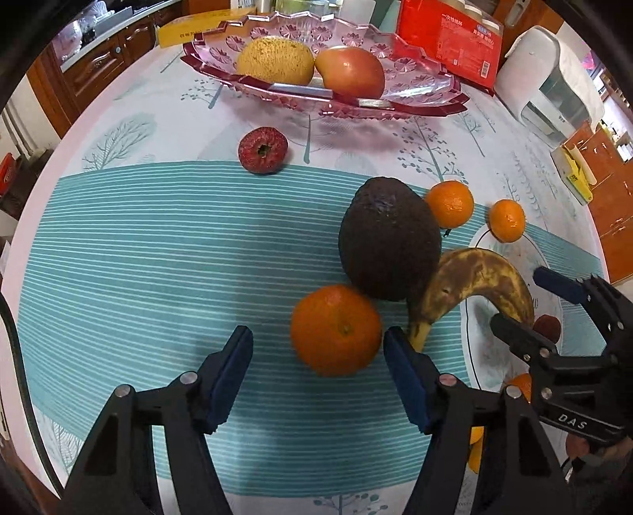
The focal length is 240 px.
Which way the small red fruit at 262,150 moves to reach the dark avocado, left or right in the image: right.
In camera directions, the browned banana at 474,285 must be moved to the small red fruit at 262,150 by 140mm left, 90mm up and 12mm forward.
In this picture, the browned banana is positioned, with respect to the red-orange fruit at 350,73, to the right.
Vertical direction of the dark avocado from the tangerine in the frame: up
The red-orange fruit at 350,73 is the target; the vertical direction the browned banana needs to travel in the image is up.
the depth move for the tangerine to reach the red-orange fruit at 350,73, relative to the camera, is farther
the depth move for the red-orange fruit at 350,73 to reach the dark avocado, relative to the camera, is closer
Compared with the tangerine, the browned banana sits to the right in the photo.
